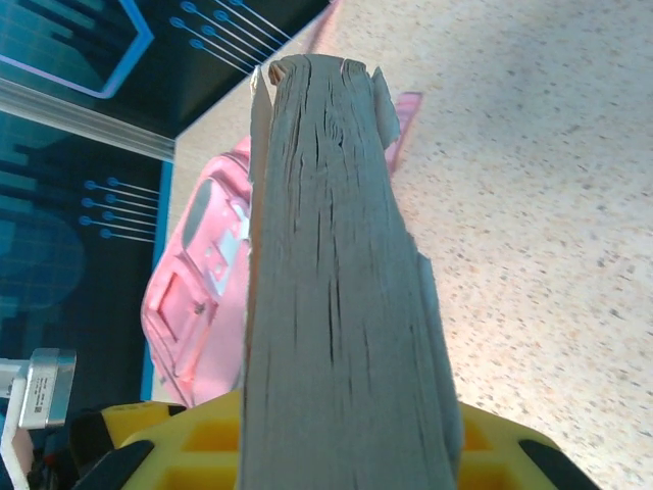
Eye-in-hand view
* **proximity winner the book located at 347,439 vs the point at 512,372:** the book located at 347,439
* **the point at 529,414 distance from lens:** 26.8 cm
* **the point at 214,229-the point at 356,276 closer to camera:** the point at 356,276
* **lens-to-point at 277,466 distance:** 5.1 cm
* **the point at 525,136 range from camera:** 30.3 cm
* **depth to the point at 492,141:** 32.2 cm
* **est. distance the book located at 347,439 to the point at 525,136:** 31.1 cm
